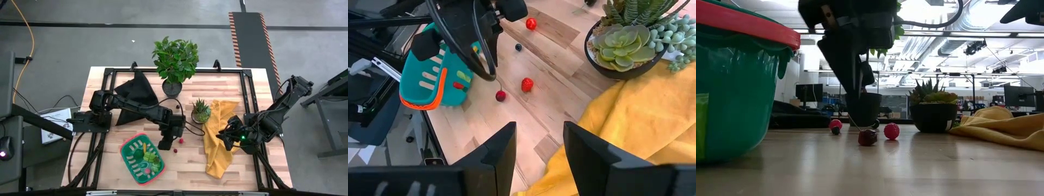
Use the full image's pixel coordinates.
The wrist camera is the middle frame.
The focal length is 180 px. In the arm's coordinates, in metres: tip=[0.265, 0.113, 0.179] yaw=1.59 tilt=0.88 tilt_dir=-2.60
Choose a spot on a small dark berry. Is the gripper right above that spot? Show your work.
Small dark berry: at (517, 47)
Spot straight below the gripper: (599, 150)
Gap right in the picture ~ -0.141 m
Gap up in the picture ~ 0.232 m
Picture right, in the arm's axes = (cos(yaw), sin(yaw)) = (cos(1.59), sin(1.59)) = (-0.019, 1.000)
Picture up, in the arm's axes = (-sin(yaw), cos(yaw)) = (-1.000, -0.019)
Move = gap right * picture right + gap up * picture up = -0.141 * (-0.019, 1.000) + 0.232 * (-1.000, -0.019) = (-0.229, -0.145) m
New position = tip + move = (0.265, 0.113) + (-0.229, -0.145) = (0.036, -0.032) m
Length of the move = sqrt((-0.229)**2 + (-0.145)**2) = 0.271 m
Lined up (within 0.02 m)? 0.271 >= 0.02, so no
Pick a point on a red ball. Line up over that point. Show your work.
Red ball: at (531, 23)
Spot straight below the gripper: (599, 150)
Gap right in the picture ~ -0.099 m
Gap up in the picture ~ 0.272 m
Picture right, in the arm's axes = (cos(yaw), sin(yaw)) = (cos(1.59), sin(1.59)) = (-0.019, 1.000)
Picture up, in the arm's axes = (-sin(yaw), cos(yaw)) = (-1.000, -0.019)
Move = gap right * picture right + gap up * picture up = -0.099 * (-0.019, 1.000) + 0.272 * (-1.000, -0.019) = (-0.270, -0.104) m
New position = tip + move = (0.265, 0.113) + (-0.270, -0.104) = (-0.005, 0.009) m
Length of the move = sqrt((-0.270)**2 + (-0.104)**2) = 0.289 m
Already lined up (within 0.02 m)? 0.289 >= 0.02, so no
